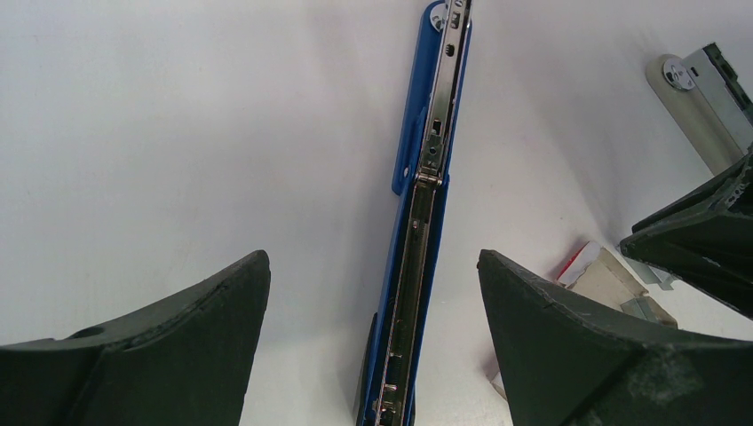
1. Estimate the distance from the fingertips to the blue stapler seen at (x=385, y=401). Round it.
0.08 meters
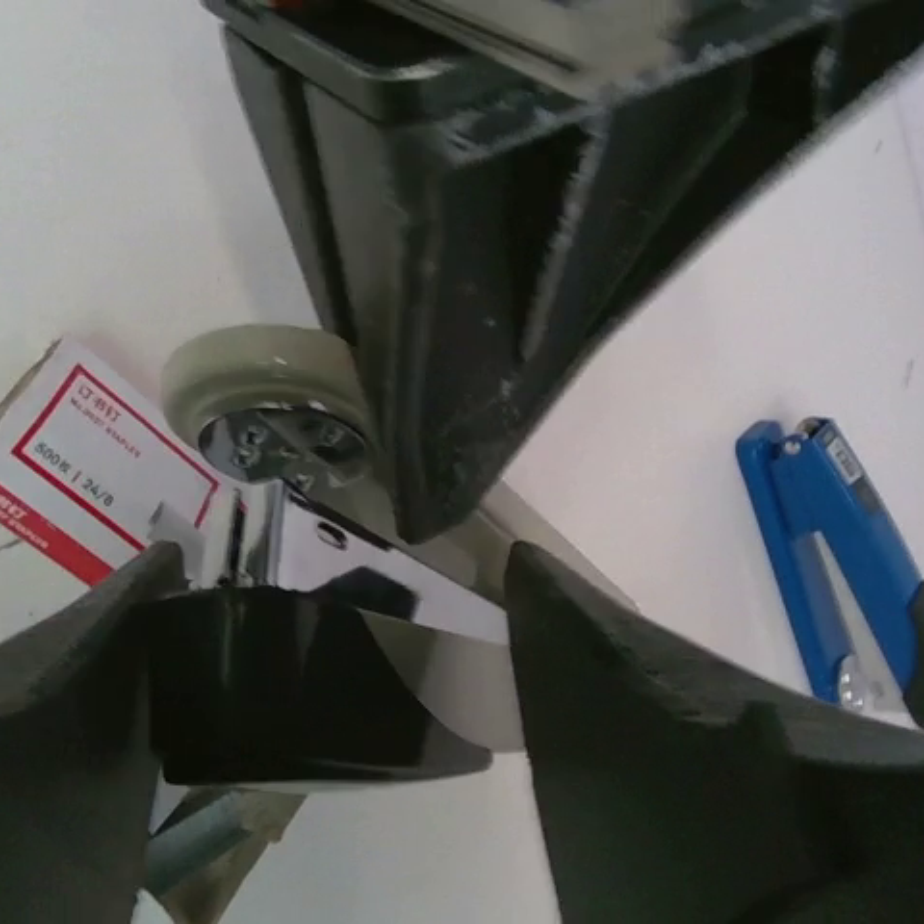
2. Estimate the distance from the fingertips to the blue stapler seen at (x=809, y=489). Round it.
0.28 meters
